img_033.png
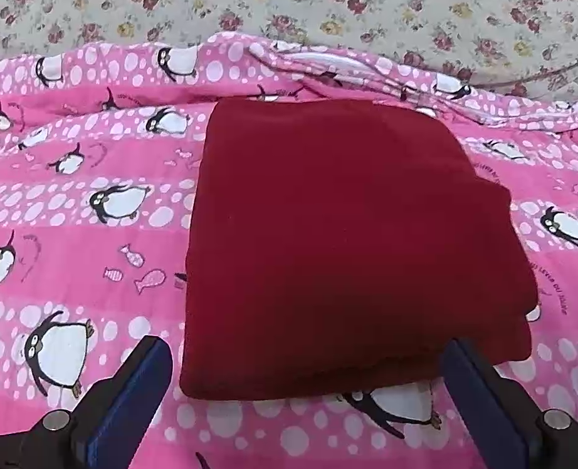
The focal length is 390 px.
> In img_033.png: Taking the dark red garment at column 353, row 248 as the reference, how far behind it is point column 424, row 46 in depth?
8.7 inches
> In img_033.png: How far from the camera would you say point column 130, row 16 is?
16.0 inches
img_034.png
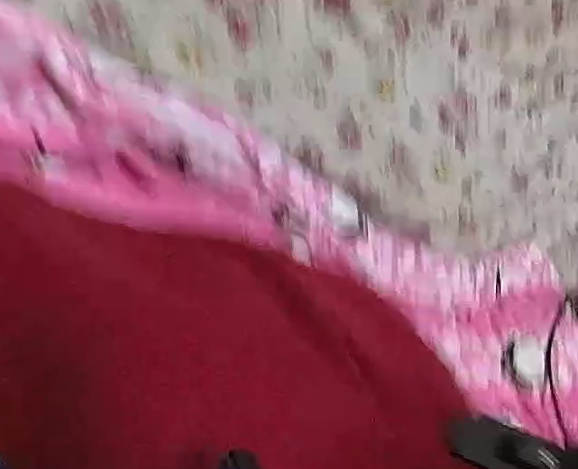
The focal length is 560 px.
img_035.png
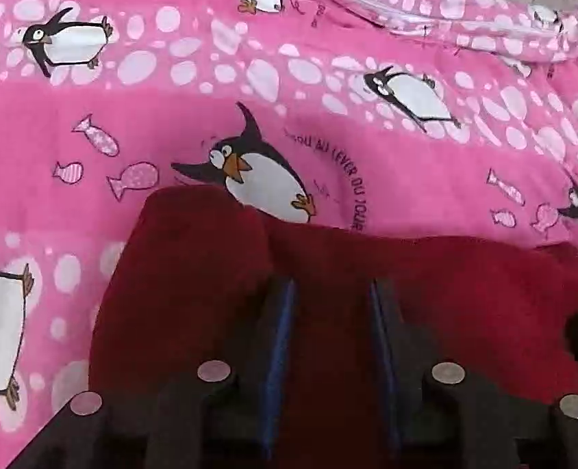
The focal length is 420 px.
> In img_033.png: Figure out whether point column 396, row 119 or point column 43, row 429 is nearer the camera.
point column 43, row 429
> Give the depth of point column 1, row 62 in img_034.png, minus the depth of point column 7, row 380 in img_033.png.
2.5 inches
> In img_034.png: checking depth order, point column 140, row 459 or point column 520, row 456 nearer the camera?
point column 140, row 459
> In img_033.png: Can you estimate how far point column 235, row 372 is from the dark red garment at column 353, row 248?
3.2 inches
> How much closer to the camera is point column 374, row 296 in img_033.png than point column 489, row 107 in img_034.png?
15.1 inches
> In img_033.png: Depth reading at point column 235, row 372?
6.4 inches
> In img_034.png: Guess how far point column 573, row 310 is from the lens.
21.6 inches
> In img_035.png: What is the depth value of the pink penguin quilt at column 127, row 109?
6.2 inches
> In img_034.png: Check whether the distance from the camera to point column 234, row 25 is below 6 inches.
no
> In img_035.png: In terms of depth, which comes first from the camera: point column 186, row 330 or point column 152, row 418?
point column 152, row 418
